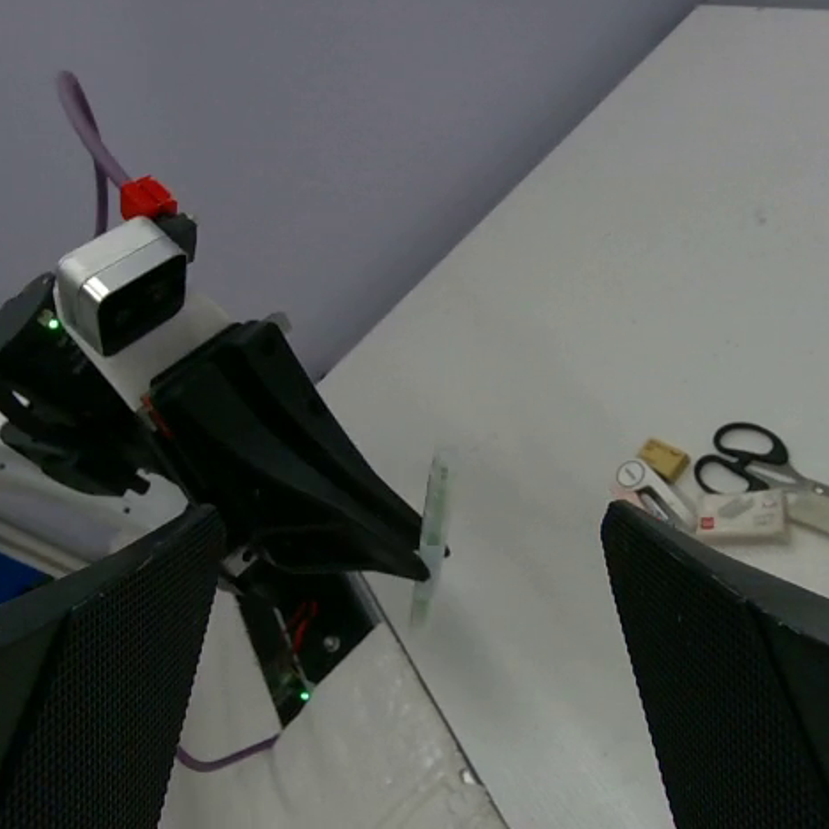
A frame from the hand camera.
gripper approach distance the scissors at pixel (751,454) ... 197 mm
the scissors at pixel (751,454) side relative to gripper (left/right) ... right
